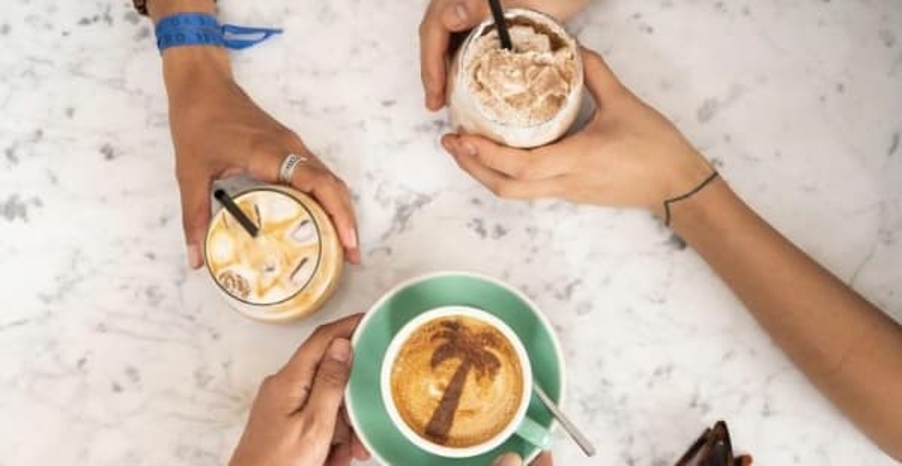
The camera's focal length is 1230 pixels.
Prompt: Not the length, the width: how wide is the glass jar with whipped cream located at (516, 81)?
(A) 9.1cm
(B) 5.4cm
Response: (A) 9.1cm

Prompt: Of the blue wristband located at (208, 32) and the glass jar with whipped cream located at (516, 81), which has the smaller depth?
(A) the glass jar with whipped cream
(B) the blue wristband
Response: (A) the glass jar with whipped cream

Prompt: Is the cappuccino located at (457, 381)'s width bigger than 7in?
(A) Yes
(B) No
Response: (B) No

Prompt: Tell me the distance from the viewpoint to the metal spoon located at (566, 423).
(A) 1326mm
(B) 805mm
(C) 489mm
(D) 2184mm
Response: (B) 805mm

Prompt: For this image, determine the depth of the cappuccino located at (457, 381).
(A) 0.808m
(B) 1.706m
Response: (A) 0.808m

